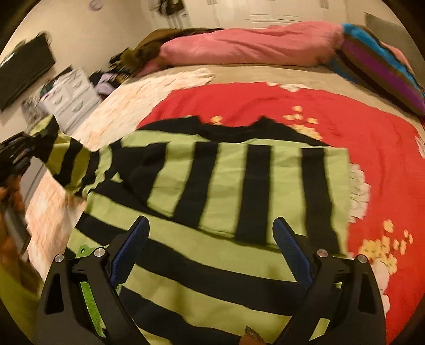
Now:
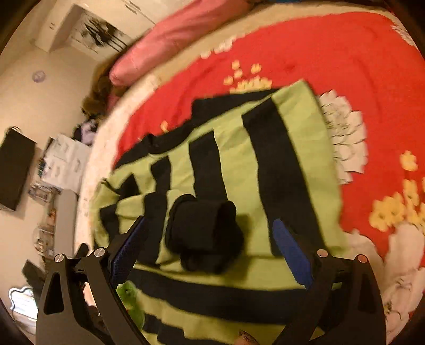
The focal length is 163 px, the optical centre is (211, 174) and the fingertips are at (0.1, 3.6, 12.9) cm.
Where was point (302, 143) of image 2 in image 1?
[335, 188]
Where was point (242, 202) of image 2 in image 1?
[283, 209]
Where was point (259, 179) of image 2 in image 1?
[303, 199]
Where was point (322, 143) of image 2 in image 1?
[345, 193]
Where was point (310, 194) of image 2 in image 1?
[332, 221]
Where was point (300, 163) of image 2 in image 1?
[331, 199]
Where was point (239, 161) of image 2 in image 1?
[287, 179]
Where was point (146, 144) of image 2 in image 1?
[193, 124]
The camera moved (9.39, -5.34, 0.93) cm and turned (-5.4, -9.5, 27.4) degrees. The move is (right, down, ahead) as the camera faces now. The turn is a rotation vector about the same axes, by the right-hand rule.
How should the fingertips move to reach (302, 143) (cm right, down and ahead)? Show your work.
Match in image 1: (335, 188)
Lens distortion: too large to triangulate
Estimated depth: about 13.5 cm
Right of the camera: about 8.6 cm
Down from the camera: about -3.0 cm
Offset = (right, down, depth) - fingertips = (8.6, -3.0, 13.5) - (0.1, 3.6, 12.9) = (8.5, -6.6, 0.6) cm
If I closed now, would that point be between the fingertips? no
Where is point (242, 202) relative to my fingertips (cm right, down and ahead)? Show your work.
Match in image 1: (283, 209)
Lens distortion: too large to triangulate
Estimated depth: about 15.6 cm
Right of the camera = (x - centre x) * depth / focal length = (242 - 211) * 15.6 / 163 = 3.0 cm
Down from the camera = (y - centre y) * depth / focal length = (202 - 174) * 15.6 / 163 = 2.7 cm
Offset = (right, down, depth) - fingertips = (3.0, 2.7, 15.6) - (0.1, 3.6, 12.9) = (2.9, -0.9, 2.7) cm
If I closed now, would that point be between the fingertips? no
